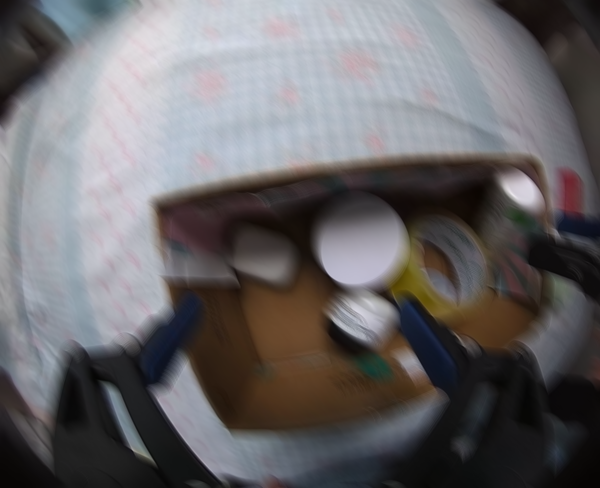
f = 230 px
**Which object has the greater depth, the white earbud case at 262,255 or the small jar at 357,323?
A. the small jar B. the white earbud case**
B

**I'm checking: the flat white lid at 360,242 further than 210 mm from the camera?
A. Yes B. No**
B

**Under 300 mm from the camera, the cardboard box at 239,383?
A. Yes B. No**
A

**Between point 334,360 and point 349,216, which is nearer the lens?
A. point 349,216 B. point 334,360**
A

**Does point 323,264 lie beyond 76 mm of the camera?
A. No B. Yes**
B

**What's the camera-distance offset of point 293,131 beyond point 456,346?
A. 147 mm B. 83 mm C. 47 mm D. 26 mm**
A

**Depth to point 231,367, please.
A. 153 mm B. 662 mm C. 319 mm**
A

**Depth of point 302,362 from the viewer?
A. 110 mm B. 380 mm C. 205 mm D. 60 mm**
C

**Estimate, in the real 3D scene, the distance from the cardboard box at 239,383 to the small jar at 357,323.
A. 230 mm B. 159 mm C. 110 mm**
C

